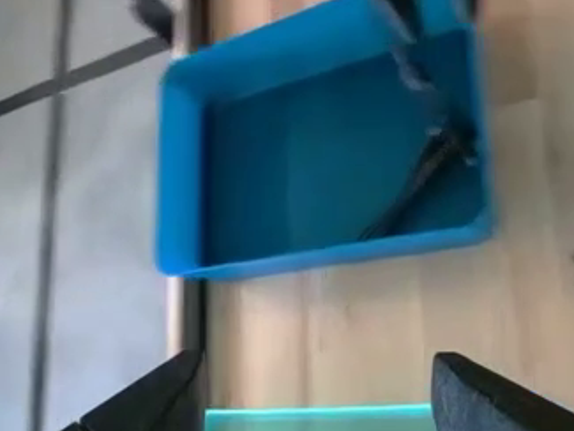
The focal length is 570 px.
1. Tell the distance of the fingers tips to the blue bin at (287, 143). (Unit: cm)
40.5 centimeters
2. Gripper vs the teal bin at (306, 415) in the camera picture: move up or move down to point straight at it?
down
